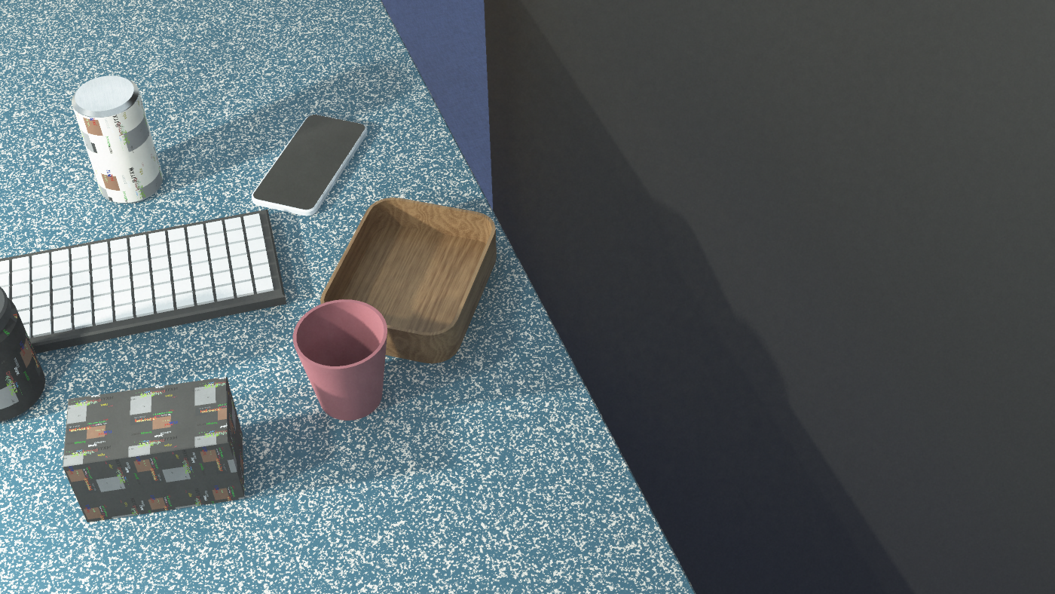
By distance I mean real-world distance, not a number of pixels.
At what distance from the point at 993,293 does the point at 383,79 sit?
82.9 centimetres

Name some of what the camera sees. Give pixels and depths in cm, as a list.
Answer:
- can (117,139): 132.0 cm
- phone (310,165): 141.2 cm

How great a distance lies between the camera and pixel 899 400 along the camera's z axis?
3.525 feet

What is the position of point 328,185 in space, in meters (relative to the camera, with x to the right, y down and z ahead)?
(-0.210, -0.117, 1.389)

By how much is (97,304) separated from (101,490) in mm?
243

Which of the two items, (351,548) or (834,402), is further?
(834,402)

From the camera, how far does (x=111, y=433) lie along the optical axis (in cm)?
107.3

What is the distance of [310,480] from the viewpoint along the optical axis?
3.721 feet

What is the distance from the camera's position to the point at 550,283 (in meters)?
2.03

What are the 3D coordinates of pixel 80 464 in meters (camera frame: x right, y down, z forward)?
(-0.357, 0.134, 1.052)

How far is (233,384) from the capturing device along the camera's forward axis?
3.970 ft

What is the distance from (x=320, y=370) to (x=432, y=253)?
0.804 ft

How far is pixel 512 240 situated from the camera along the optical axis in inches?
86.16

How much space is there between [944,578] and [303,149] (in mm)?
785

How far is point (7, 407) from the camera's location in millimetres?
1168

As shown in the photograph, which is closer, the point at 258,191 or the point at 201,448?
the point at 201,448

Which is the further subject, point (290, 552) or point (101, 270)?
point (101, 270)

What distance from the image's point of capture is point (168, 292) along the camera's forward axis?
127.0cm
